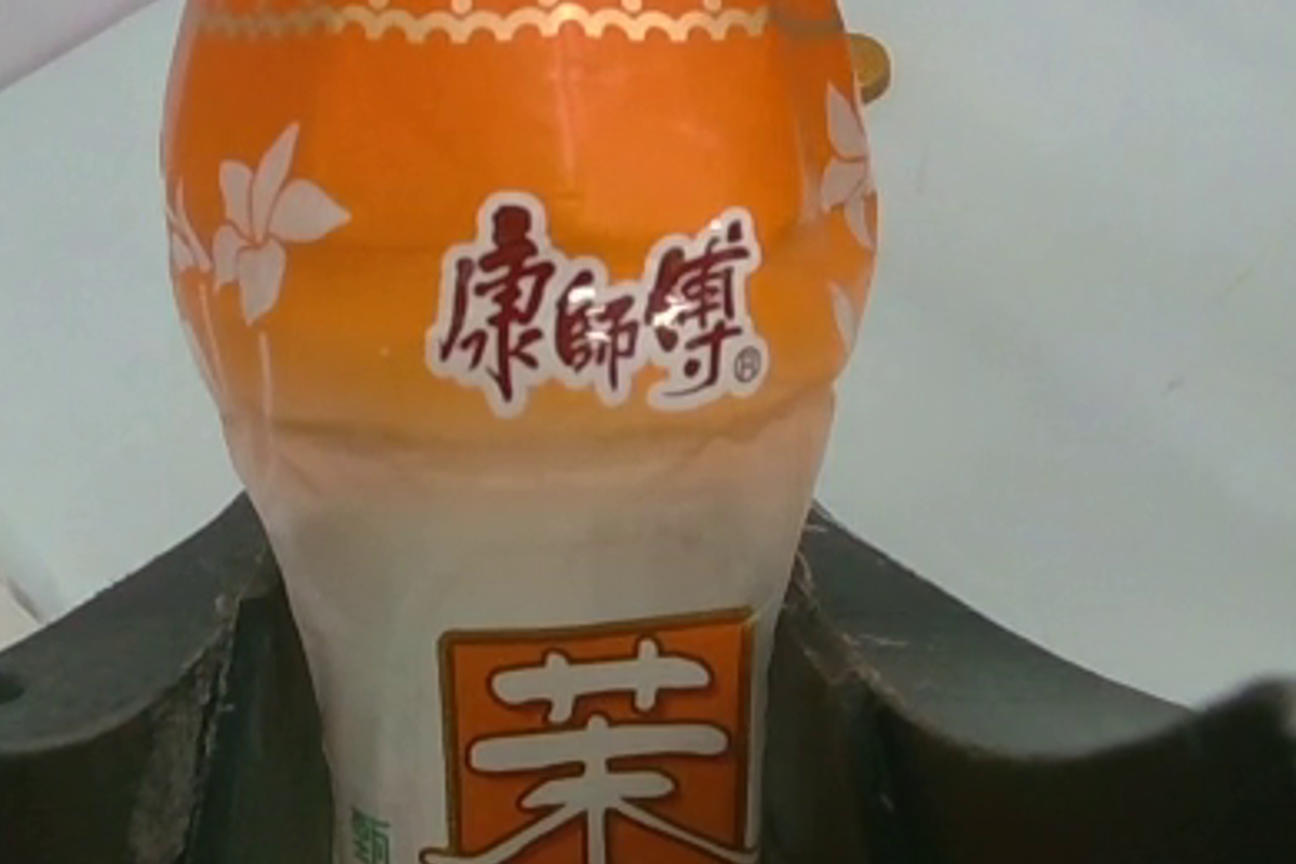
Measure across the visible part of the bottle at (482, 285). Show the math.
Physical size ≈ 5.1 cm
Edge pixels: (174, 285), (865, 285)
Size in the image = 865 - 174 = 691 px
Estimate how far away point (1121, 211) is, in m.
0.544
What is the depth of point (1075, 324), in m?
0.513
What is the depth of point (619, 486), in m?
0.087
